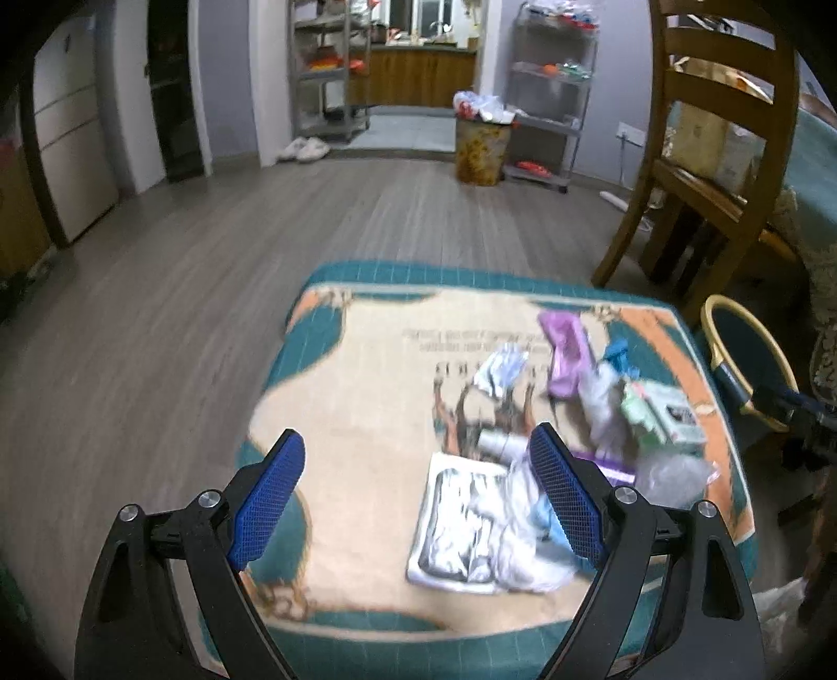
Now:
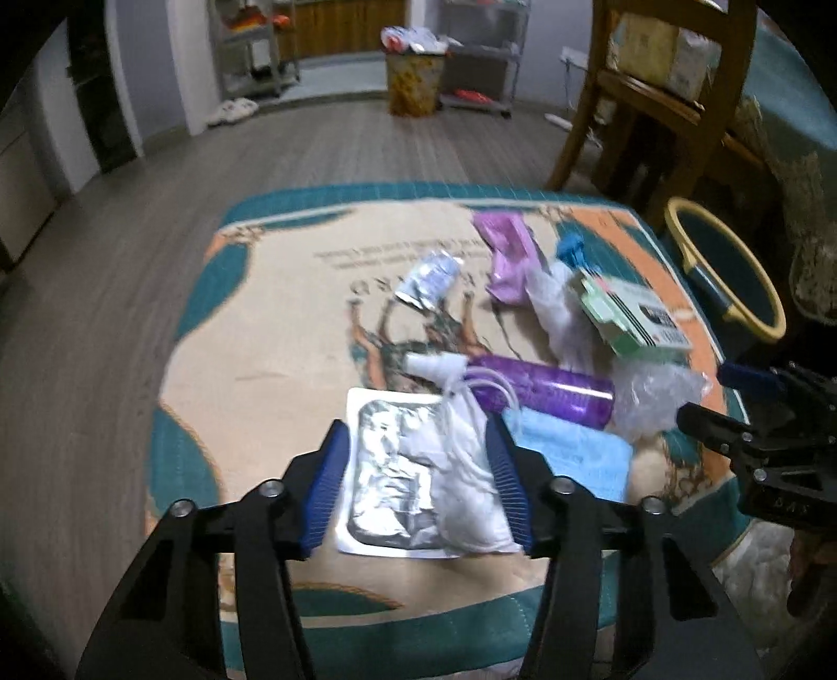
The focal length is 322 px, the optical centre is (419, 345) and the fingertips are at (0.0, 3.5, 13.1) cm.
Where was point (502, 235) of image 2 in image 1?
[562, 334]
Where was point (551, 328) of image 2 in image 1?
[593, 422]
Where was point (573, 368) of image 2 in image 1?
[607, 454]
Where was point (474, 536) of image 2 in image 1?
[518, 576]
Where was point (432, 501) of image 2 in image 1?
[489, 549]
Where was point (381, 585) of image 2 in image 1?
[437, 610]
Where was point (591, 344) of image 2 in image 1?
[623, 438]
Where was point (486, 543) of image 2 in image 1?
[526, 582]
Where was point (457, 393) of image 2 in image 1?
[518, 470]
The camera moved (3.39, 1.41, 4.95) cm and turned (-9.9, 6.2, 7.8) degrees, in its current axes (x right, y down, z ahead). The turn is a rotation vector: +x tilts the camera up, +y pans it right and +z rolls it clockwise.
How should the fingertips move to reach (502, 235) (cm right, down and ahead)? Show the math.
Same point in image 1: (562, 334)
Lens distortion: too large to triangulate
Depth by eye ~ 26.1 cm
Right of the camera ~ 7.2 cm
Down from the camera ~ -9.6 cm
From the fingertips = (right, down, depth) - fingertips = (7.2, -9.6, 26.1) - (0.0, 3.5, 13.1) = (7.2, -13.1, 13.0) cm
Between the fingers? no
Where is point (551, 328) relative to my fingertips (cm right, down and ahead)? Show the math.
Same point in image 1: (593, 422)
Lens distortion: too large to triangulate
Depth by eye ~ 20.3 cm
Right of the camera ~ 8.8 cm
Down from the camera ~ -1.2 cm
From the fingertips = (right, down, depth) - fingertips = (8.8, -1.2, 20.3) - (0.0, 3.5, 13.1) = (8.8, -4.7, 7.2) cm
Between the fingers? no
